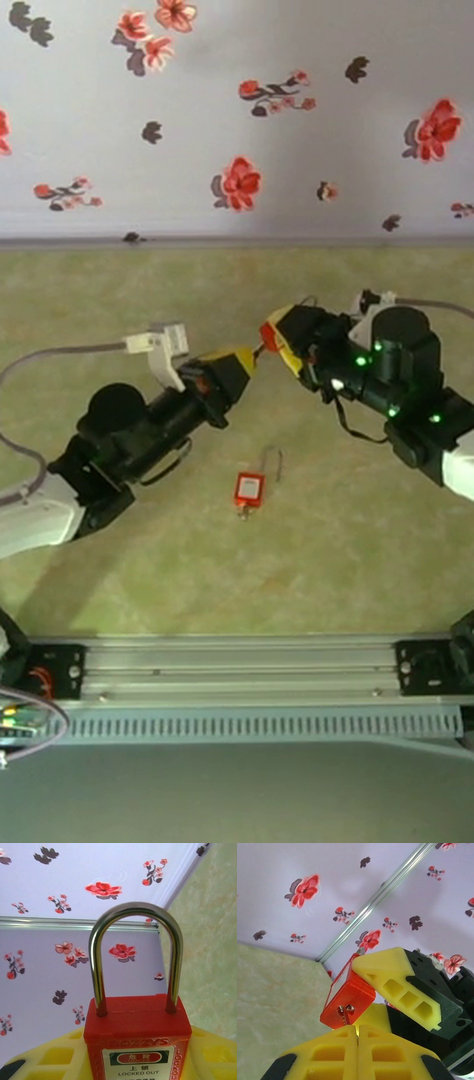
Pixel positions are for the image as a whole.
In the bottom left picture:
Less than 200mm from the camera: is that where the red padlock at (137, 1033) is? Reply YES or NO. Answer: YES.
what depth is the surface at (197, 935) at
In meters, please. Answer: Around 0.507m.
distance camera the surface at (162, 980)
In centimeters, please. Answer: Around 82.1cm.
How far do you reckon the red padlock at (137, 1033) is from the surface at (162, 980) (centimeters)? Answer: Around 77.3cm.
